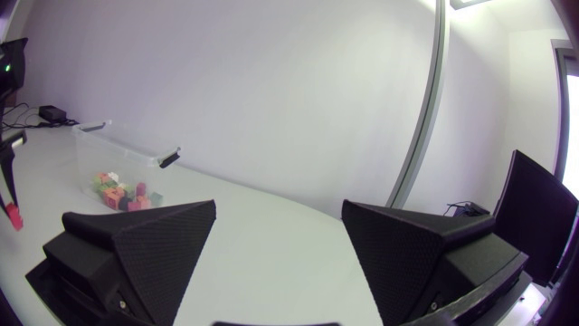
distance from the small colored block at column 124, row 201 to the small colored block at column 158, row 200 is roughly 0.104 meters
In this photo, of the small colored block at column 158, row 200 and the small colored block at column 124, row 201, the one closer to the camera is the small colored block at column 124, row 201.
